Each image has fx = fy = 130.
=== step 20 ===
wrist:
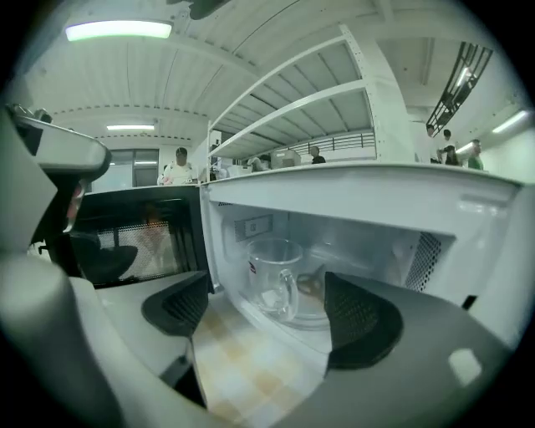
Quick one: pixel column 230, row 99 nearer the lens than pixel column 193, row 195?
No.
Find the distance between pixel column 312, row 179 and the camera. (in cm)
7.5 cm.
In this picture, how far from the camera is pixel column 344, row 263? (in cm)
28.0 cm.
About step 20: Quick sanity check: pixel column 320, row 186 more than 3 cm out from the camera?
Yes.
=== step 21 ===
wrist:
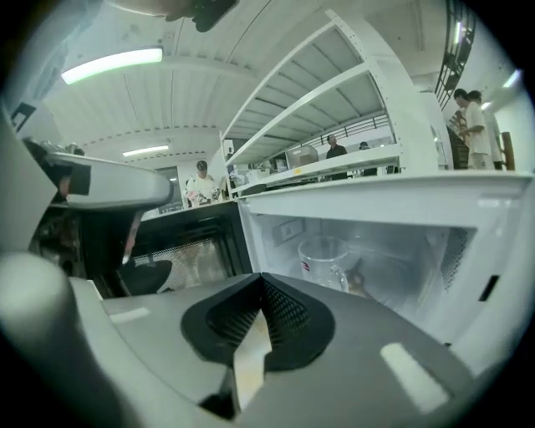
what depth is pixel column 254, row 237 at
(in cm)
24.8 cm.
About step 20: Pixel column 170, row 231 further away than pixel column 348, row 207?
Yes.
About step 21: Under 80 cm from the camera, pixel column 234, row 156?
No.
